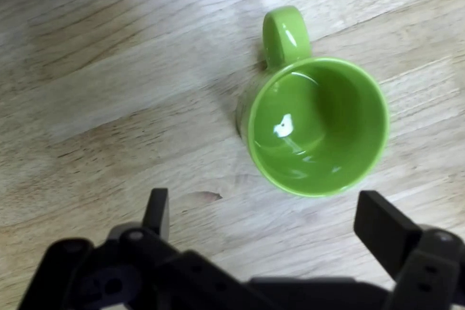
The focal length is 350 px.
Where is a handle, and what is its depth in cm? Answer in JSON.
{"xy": [284, 29], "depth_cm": 21.6}
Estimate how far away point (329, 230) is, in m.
0.328
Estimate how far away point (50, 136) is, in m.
0.316
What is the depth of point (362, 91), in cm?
21.7
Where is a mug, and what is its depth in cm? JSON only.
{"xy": [312, 114], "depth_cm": 29.4}
